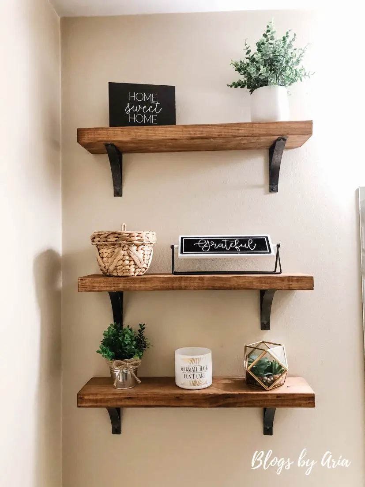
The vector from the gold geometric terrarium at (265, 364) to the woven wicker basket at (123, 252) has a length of 0.46 m.
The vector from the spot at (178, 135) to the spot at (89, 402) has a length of 0.72 m.
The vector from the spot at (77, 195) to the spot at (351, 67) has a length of 0.85 m.
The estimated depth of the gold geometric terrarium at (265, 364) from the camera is 1.44 m.
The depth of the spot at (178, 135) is 1.43 m.
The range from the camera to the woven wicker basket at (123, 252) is 1.39 m.
